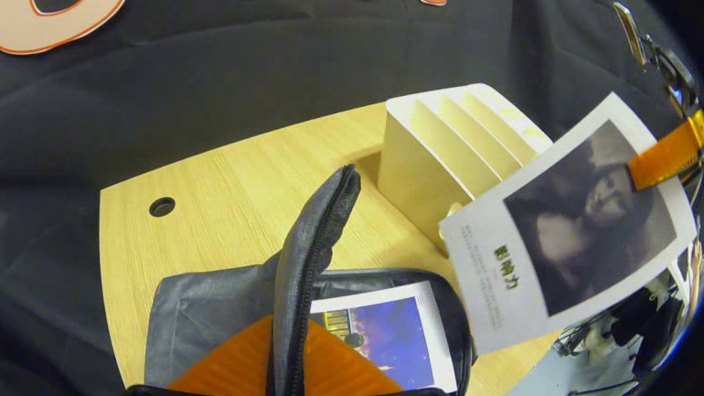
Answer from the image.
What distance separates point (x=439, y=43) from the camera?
Approx. 847 mm.
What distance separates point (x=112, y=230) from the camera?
Approx. 428 mm.
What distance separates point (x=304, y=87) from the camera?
Approx. 675 mm.
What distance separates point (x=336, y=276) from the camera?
Approx. 390 mm.
